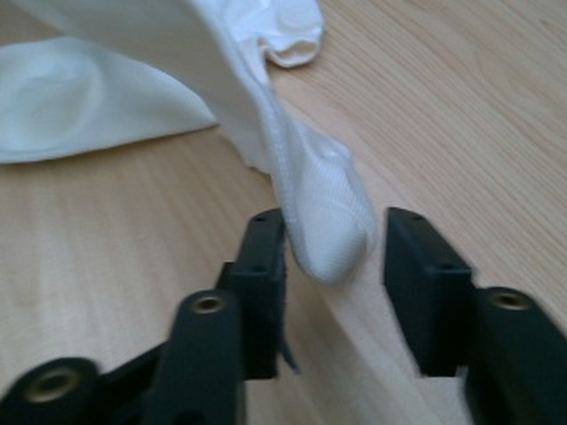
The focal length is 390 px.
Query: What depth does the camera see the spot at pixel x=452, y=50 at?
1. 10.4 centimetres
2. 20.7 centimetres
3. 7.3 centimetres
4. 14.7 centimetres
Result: 2
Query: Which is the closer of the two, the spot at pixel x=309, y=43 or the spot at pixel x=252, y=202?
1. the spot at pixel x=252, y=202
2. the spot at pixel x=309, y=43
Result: 1
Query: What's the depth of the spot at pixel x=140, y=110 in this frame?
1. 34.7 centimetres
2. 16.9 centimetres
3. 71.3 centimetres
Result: 2
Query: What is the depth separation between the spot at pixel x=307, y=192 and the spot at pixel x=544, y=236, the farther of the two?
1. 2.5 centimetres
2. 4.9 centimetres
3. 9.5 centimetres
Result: 2
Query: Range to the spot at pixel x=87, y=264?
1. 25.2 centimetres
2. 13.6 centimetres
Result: 2
